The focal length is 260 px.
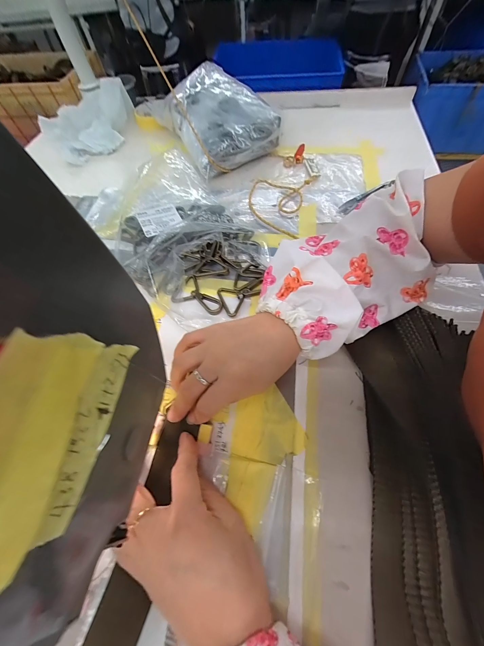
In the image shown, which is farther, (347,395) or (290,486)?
(347,395)

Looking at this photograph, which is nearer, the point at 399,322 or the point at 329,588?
the point at 329,588

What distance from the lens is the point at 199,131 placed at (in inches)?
16.14

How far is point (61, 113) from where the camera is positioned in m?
0.508

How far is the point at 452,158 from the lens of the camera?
5.950 ft

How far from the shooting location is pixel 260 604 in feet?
0.495

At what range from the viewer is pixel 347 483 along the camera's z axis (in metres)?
0.207

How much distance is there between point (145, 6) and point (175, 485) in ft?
8.062

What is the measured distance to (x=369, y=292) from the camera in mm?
232

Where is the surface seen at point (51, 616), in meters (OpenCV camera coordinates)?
(-0.051, 0.079, 0.068)

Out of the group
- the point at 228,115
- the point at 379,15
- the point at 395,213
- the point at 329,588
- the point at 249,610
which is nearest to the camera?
the point at 249,610

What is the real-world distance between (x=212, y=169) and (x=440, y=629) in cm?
53.1

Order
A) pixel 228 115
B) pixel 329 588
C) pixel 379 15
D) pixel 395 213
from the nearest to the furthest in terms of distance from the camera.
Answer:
pixel 329 588
pixel 395 213
pixel 228 115
pixel 379 15

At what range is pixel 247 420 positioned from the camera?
0.236m

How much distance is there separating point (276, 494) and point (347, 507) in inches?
2.20

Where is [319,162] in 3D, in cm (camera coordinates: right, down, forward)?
(13.1, -27.3, 43.5)

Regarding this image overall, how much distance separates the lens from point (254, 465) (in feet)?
0.707

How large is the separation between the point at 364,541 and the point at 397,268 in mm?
226

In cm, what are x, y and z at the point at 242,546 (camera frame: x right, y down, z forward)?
(0.0, 14.6, 16.7)

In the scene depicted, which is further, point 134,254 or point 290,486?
point 134,254

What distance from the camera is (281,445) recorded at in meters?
0.224

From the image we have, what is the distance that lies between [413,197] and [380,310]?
0.110 meters

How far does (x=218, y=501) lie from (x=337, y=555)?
0.311 feet
